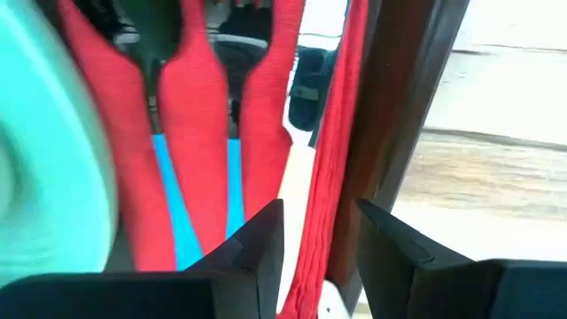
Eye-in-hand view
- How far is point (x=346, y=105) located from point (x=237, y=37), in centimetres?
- The direct distance between point (x=346, y=105) and point (x=237, y=37) works out to 4.9 centimetres.
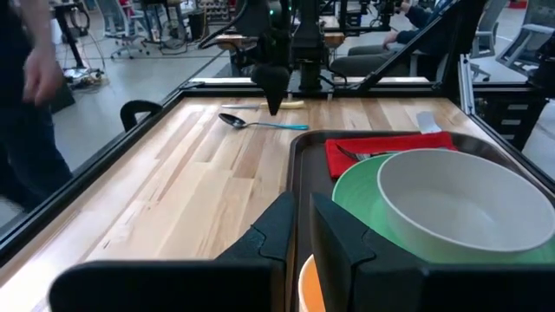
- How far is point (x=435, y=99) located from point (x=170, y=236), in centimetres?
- The direct distance between point (x=435, y=99) and point (x=170, y=236) works out to 72.2 centimetres.
